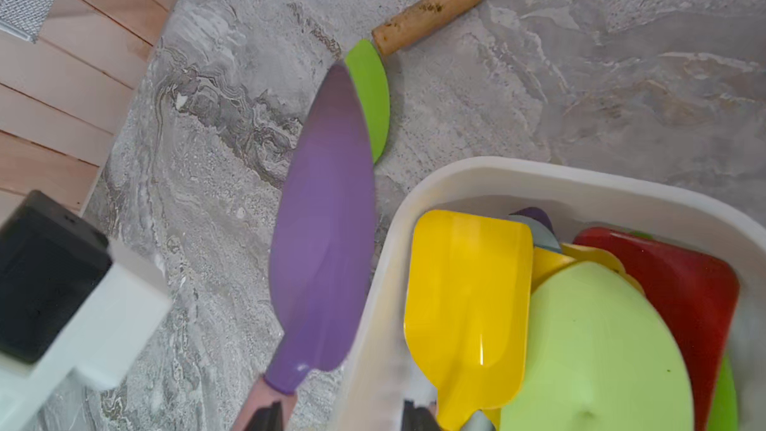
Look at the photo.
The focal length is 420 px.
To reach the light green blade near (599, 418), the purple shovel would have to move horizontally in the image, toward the right.
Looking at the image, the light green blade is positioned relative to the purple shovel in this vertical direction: down.
